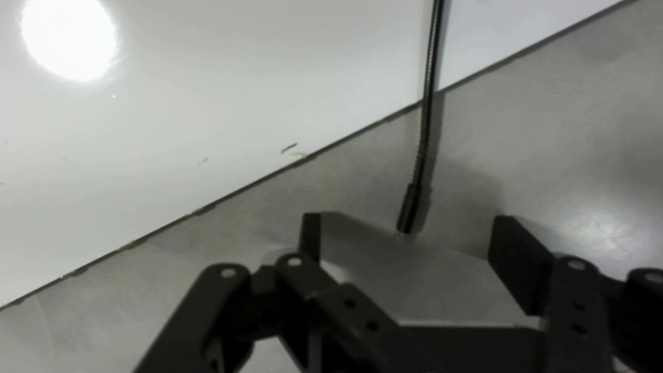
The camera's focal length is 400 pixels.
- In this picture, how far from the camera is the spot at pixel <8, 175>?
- 7.0 inches
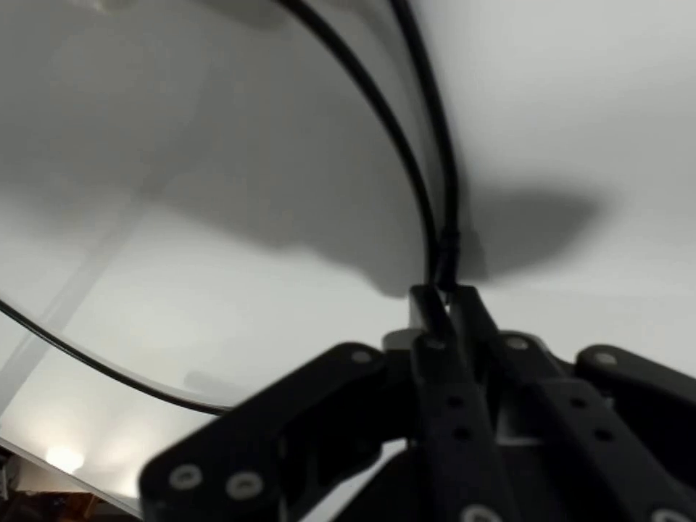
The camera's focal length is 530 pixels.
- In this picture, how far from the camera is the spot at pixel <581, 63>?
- 4.7 inches
